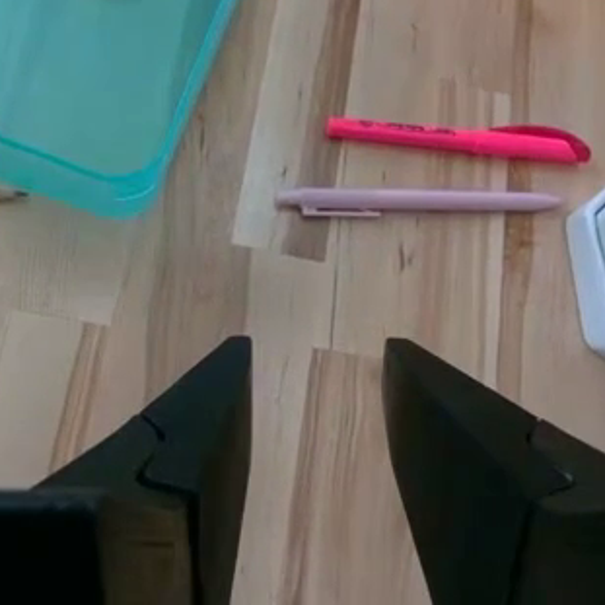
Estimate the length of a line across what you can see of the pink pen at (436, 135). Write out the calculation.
Physical span ≈ 13.7 cm
Edge pixels: (327, 126), (589, 148)
Span in the image = √((589 - 327)² + (148 - 126)²) = 263 px
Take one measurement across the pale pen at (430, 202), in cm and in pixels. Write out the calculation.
Physical span ≈ 14.5 cm
Edge pixels: (275, 202), (561, 202)
Span in the image = 561 - 275 = 286 px
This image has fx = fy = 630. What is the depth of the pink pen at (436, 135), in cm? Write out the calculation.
Depth = focal length · physical span / span in the image = 630 · 13.7 / 263 = 32.8 cm
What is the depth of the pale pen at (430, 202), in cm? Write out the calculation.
Depth = focal length · physical span / span in the image = 630 · 14.5 / 286 = 31.9 cm
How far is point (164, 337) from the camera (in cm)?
27.5
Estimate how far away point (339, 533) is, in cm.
26.6
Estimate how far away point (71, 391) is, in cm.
26.4
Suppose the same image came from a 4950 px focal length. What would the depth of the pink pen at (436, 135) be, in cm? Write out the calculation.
Depth = focal length · physical span / span in the image = 4950 · 13.7 / 263 = 257.9 cm
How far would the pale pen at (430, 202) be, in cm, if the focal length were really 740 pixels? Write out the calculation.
Depth = focal length · physical span / span in the image = 740 · 14.5 / 286 = 37.5 cm
